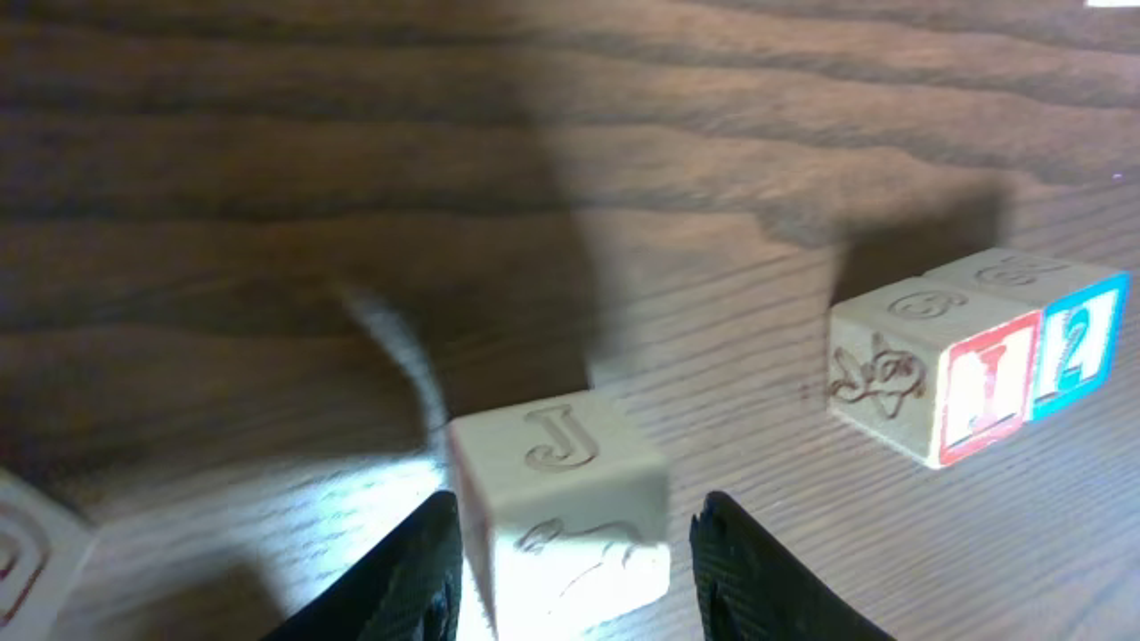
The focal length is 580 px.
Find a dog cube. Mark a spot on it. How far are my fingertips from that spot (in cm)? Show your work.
Where the fingertips would meet: pixel (568, 526), depth ≈ 9.5 cm
Dog cube: pixel (1078, 292), depth ≈ 12.4 cm
Forward = object depth - fingertip depth = 12.4 - 9.5 = 2.9 cm
Right of the fingertips ≈ 11.0 cm
Down from the fingertips ≈ -4.0 cm
Distance = √(forward² + right² + down²) = √(2.9² + 11.0² + (-4.0)²) = 12.1 cm
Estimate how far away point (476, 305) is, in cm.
10.2
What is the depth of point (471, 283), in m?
0.101
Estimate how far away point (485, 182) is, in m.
0.097
